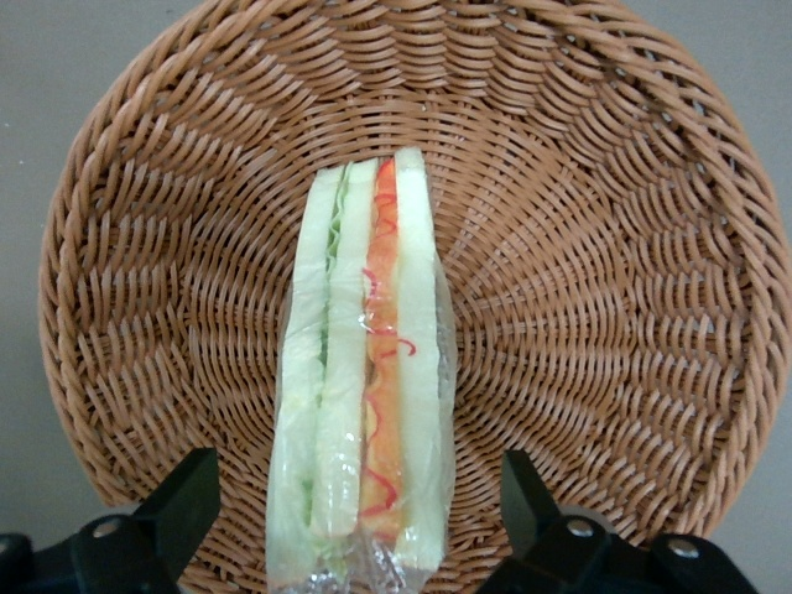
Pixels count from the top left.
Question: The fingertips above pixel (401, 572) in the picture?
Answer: Yes.

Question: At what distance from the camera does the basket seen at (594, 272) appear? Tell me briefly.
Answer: The depth is 216 mm.

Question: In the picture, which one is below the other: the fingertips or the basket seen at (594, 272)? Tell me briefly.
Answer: In the picture, the fingertips are below the basket seen at (594, 272).

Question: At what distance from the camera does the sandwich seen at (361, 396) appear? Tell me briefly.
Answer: The depth is 138 mm.

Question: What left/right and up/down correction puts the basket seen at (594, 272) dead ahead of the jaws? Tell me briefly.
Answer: Shift 100 mm to the right and 57 mm up.

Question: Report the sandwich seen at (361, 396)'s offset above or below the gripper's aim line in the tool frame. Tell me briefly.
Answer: Looks like 29 mm up.

